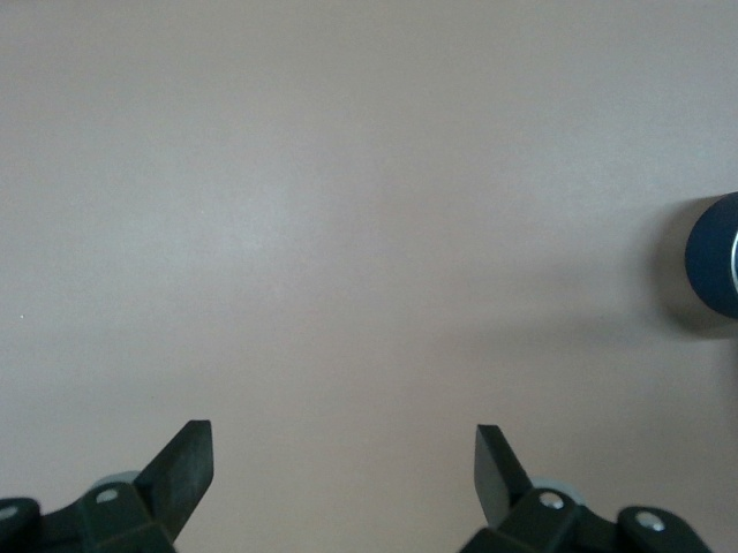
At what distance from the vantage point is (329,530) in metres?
0.595

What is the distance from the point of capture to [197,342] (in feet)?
1.921

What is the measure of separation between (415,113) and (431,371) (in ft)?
1.066

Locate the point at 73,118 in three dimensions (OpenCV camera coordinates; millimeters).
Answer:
(-386, -211, 572)

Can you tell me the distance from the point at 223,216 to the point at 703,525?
2.408 feet

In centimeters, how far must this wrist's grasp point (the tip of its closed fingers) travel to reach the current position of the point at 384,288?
40.9

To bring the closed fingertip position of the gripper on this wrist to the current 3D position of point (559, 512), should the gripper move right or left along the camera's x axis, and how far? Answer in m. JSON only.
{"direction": "right", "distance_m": 0.053}

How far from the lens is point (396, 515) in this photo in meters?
0.589

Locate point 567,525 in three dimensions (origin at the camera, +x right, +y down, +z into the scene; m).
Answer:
(0.042, 0.053, 0.096)

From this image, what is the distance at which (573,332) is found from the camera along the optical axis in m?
0.562

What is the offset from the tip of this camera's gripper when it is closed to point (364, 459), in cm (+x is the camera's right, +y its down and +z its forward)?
(0.0, 17.2, 42.2)

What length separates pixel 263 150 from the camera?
0.563 meters

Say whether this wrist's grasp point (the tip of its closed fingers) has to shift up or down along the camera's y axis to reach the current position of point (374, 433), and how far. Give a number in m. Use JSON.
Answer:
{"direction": "down", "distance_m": 0.137}

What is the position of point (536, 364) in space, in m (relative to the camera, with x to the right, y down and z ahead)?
(0.209, 0.106, 0.567)

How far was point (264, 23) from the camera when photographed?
0.552m

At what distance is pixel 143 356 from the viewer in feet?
1.937

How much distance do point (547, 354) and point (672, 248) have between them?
7.94 inches

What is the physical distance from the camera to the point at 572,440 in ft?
1.874

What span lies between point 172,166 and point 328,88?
0.222 meters

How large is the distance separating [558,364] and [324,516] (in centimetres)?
36.7

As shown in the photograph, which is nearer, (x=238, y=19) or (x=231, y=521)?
(x=238, y=19)

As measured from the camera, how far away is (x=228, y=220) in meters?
0.572

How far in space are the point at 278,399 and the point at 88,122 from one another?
435 mm

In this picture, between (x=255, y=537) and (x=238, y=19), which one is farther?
(x=255, y=537)
